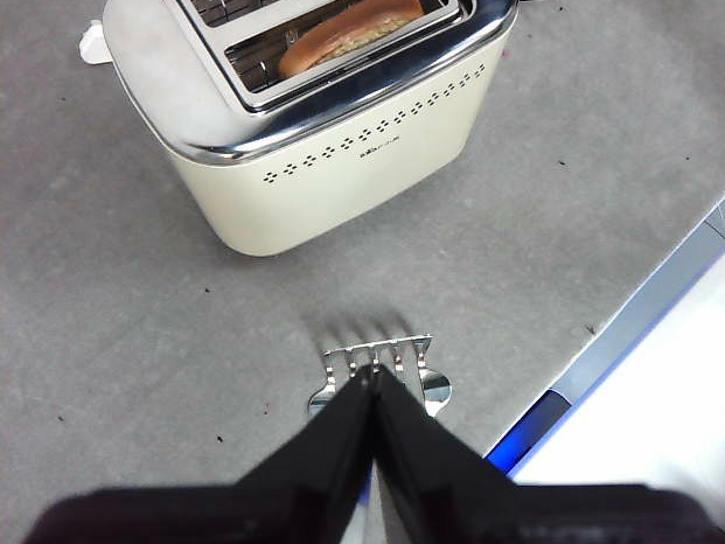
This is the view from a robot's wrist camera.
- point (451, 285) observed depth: 46.7 cm
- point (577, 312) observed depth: 46.2 cm
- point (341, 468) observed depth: 8.4 cm
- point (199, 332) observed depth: 44.6 cm
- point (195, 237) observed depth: 47.3 cm
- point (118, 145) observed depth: 50.0 cm
